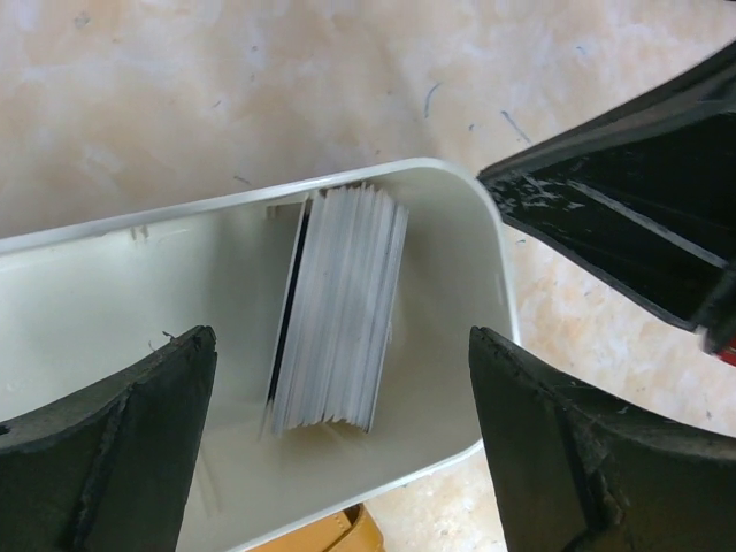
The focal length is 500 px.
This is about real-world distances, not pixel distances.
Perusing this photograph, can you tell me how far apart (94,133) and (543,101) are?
0.227 meters

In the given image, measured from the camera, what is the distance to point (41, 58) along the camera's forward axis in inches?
6.91

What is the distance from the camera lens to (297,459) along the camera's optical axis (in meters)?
0.183

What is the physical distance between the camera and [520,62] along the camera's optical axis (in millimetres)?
271

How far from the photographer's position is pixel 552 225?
0.541ft

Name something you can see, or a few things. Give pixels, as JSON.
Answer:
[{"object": "long white tray", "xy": [190, 214]}]

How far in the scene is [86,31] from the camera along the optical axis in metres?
0.181

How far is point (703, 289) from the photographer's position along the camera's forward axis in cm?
14.2

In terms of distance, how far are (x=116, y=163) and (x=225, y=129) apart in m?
0.046

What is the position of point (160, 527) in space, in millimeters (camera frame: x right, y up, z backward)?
(-44, -54, -103)

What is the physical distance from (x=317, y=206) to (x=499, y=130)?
0.145 m

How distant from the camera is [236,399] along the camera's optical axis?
0.710 feet

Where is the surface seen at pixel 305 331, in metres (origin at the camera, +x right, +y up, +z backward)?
(-0.022, -0.019, -0.170)

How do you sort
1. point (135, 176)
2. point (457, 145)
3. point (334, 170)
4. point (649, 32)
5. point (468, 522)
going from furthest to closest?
point (649, 32), point (468, 522), point (457, 145), point (334, 170), point (135, 176)

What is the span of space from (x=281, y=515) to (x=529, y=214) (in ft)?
0.415

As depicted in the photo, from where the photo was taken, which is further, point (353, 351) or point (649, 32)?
point (649, 32)

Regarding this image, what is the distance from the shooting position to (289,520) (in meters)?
0.153

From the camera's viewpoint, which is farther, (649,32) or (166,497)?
(649,32)
